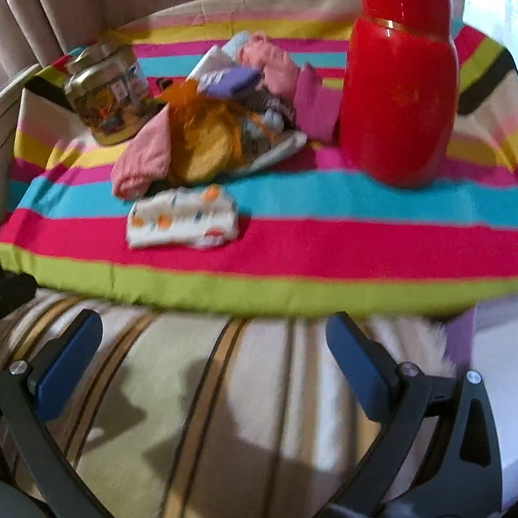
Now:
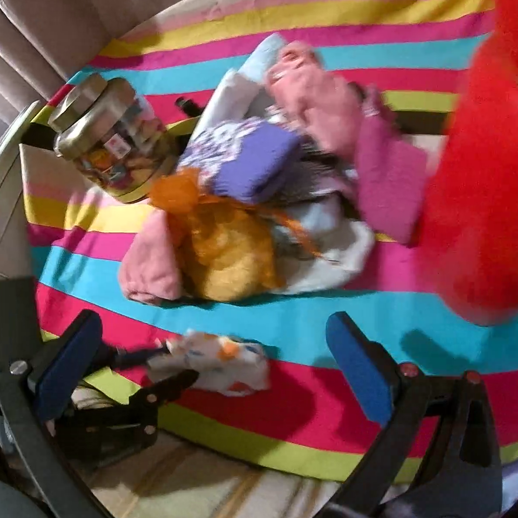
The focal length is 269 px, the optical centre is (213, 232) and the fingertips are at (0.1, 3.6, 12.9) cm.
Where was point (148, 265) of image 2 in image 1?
[146, 149]
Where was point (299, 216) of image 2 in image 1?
[259, 114]
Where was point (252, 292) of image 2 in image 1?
[224, 167]
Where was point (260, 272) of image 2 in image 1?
[232, 148]
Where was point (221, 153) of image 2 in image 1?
[208, 82]
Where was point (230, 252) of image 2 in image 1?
[211, 135]
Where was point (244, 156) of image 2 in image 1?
[226, 77]
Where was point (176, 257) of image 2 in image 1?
[170, 143]
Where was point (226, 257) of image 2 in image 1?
[208, 140]
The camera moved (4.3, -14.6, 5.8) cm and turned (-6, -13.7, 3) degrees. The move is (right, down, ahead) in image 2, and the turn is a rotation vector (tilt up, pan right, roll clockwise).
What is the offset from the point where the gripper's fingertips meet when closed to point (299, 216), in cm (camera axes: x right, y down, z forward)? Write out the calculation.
Same point in image 1: (259, 114)
Lens distortion: too large to triangulate
Depth by eye ≈ 18.0 cm
Right of the camera ≈ 6.0 cm
Down from the camera ≈ -1.1 cm
Offset = (right, down, depth) - fingertips = (6.0, -1.1, 18.0) - (0.1, 3.6, 12.9) = (5.9, -4.7, 5.1) cm
Between the fingers? no
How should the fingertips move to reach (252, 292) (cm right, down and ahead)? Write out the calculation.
Same point in image 1: (224, 167)
Lens distortion: small
Corrected for the turn = (224, 167) rotated by (6, 13.7, -3) degrees = (287, 131)
Parallax in y = 131 - 292 = -161 px
Pixels from centre = 131 - 232 = -101 px
Depth = (focal length · move down - pixels from centre · move ahead) / parallax = (269 · (-14.6) - (-101) · 5.8) / (-161) = (-3927.4 - (-585.8)) / (-161) = -3341.6 / (-161) = 20.8 cm
Right of the camera = (x - centre x) · depth / focal length = (252 - 213) · 20.8 / 269 = 3.0 cm
Down from the camera = (y - centre y) · depth / focal length = (292 - 232) · 20.8 / 269 = 4.6 cm
Offset = (right, down, depth) - fingertips = (3.0, 4.6, 20.8) - (0.1, 3.6, 12.9) = (2.9, 1.0, 7.9) cm
Between the fingers? no
